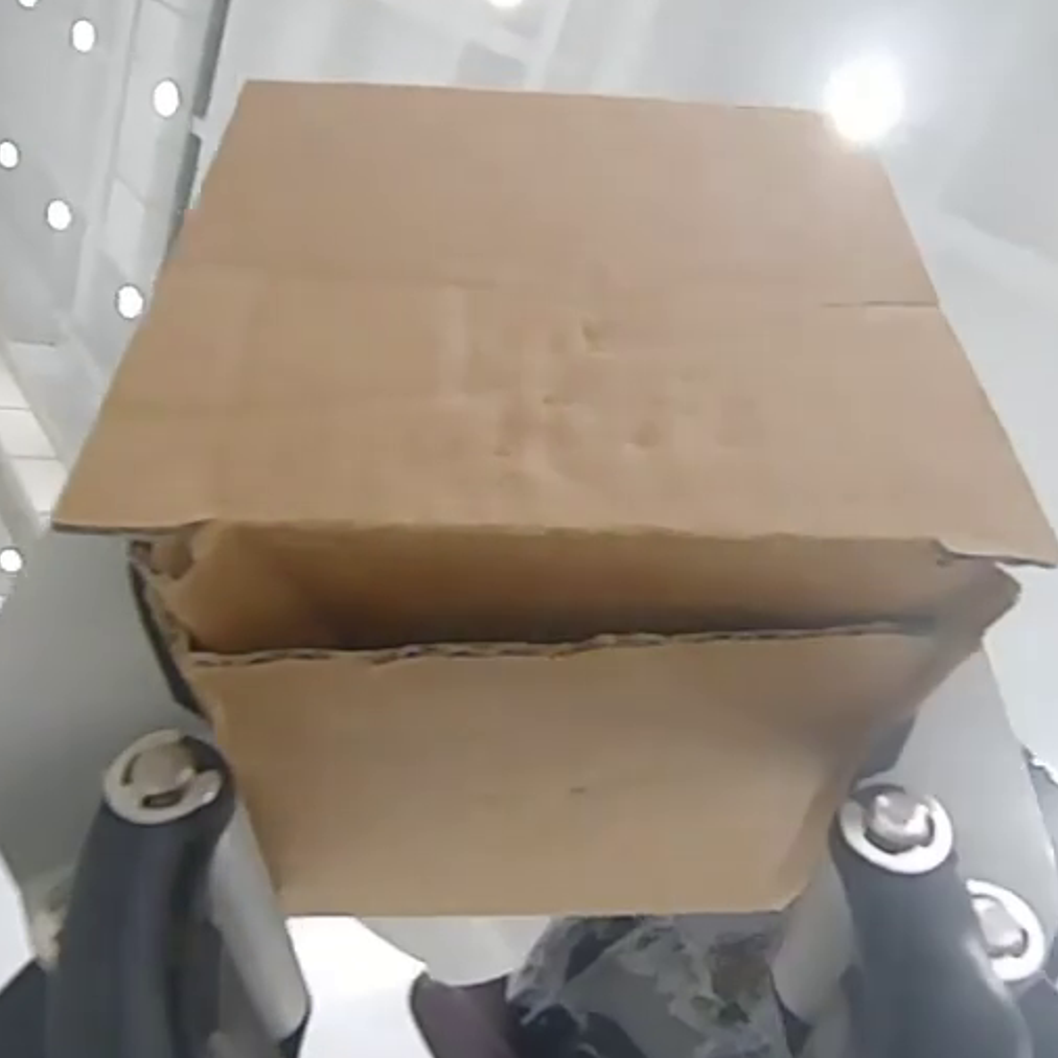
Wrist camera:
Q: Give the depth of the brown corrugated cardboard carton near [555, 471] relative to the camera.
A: Roughly 8.3 cm from the viewpoint.
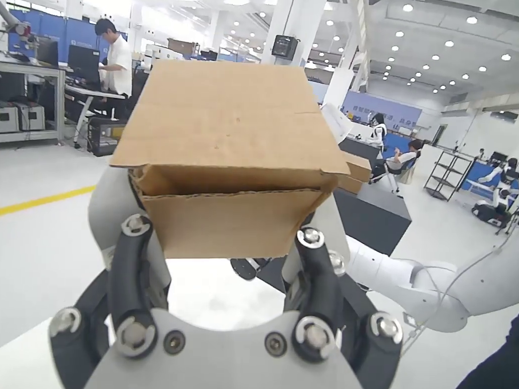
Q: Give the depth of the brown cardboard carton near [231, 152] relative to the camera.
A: Roughly 8.6 cm from the viewpoint.
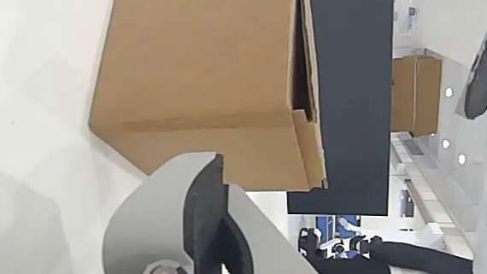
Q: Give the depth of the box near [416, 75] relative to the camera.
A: Roughly 112.6 cm from the viewpoint.
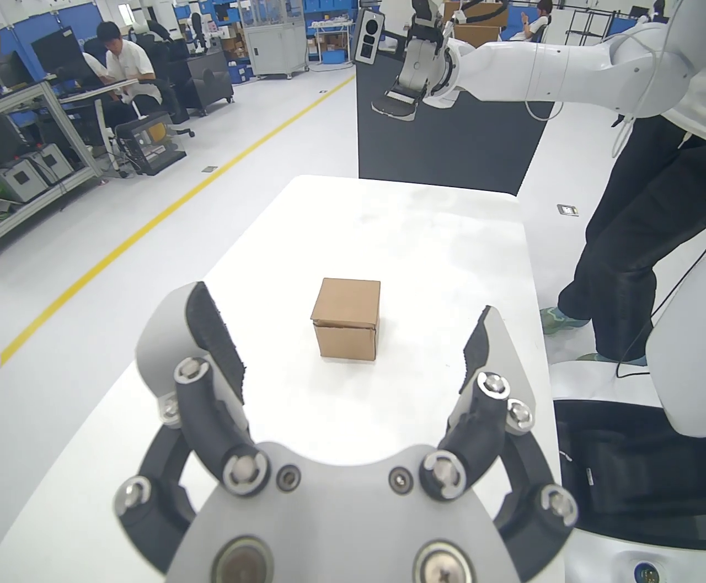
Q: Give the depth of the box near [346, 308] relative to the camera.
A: Roughly 33.3 cm from the viewpoint.
